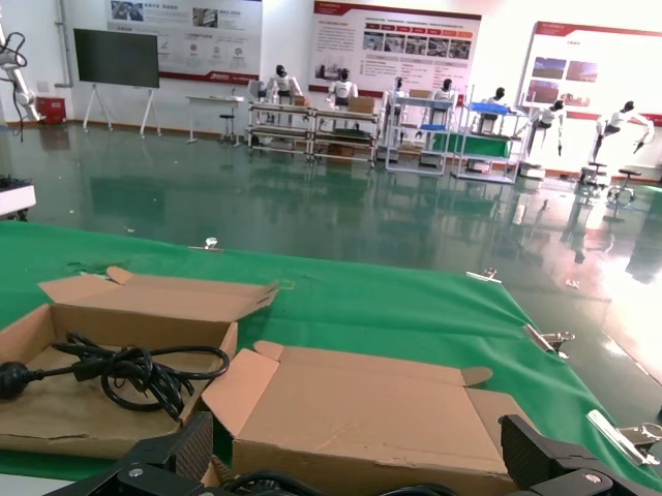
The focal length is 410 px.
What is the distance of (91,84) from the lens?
6.056m

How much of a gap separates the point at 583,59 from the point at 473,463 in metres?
6.875

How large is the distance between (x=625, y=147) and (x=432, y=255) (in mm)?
4579

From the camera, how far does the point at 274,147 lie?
236.66 inches

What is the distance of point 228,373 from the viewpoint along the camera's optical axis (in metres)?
0.411

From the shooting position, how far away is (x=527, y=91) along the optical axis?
5836 mm

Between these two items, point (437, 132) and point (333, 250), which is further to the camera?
point (437, 132)

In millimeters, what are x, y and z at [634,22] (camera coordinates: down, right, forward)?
(-3055, 4022, 5355)

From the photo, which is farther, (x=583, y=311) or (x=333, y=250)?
(x=333, y=250)

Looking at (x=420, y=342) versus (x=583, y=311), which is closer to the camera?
(x=420, y=342)

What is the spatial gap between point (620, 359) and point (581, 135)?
492.3cm

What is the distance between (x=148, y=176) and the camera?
14.334ft

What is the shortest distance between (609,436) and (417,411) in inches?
8.76

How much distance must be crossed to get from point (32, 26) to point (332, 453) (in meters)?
7.318

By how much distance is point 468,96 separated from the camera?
575.2 centimetres

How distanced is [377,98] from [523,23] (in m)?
2.283

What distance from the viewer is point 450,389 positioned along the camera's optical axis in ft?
1.535

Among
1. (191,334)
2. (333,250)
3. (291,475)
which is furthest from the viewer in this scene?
(333,250)

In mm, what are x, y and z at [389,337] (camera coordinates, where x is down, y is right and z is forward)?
(127, 82, 595)

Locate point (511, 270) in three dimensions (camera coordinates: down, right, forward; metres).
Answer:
(0.145, 1.327, 3.007)

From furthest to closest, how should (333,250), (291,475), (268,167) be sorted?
(268,167)
(333,250)
(291,475)

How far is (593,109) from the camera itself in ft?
18.860

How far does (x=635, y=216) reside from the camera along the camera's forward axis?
188.66 inches
